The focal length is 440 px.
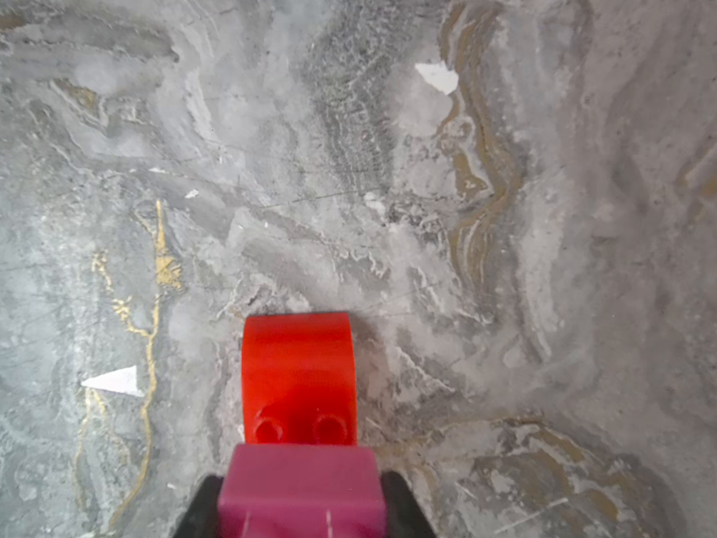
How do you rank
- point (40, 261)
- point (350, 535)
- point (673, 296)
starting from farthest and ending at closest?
point (673, 296), point (40, 261), point (350, 535)

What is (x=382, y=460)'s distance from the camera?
0.150 m

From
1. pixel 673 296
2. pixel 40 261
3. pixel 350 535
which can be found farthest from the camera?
pixel 673 296

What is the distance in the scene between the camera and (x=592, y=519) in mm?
162

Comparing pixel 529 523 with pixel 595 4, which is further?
pixel 529 523

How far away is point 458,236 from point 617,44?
0.220 ft

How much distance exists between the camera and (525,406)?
15.2 cm

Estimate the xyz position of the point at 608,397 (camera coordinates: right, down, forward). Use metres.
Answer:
(0.079, 0.038, 0.154)

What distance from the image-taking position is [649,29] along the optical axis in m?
0.134

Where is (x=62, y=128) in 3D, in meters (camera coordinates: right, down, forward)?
(-0.088, -0.039, 0.119)

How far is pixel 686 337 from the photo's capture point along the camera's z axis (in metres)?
0.153

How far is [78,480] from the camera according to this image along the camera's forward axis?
13.9 centimetres

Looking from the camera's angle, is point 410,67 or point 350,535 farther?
point 410,67

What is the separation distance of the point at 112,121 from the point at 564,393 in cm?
16.1

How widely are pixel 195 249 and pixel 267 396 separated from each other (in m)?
0.047

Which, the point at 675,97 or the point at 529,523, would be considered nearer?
the point at 675,97

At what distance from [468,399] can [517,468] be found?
29mm

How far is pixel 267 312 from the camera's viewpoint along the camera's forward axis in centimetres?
13.6

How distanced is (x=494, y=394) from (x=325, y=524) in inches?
3.44

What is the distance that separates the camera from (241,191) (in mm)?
128

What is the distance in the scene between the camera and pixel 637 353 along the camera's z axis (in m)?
0.152

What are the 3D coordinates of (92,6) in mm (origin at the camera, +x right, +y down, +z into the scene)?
(-76, -70, 114)

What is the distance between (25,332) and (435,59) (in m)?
0.148
